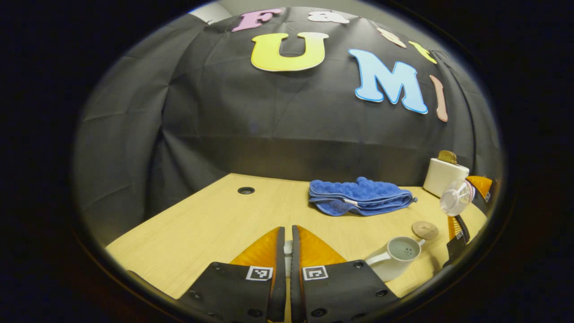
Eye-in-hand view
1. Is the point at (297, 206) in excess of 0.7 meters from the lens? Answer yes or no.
no
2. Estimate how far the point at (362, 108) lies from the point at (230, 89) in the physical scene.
That's roughly 0.521 meters.
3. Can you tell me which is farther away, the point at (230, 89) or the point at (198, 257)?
The point at (230, 89) is further.
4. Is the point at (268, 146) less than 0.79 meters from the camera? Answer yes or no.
yes
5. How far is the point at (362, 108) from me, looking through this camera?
The point at (362, 108) sits about 0.452 meters away.
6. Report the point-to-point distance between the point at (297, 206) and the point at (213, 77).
Around 0.645 meters.
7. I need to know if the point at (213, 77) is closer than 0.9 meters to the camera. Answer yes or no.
yes
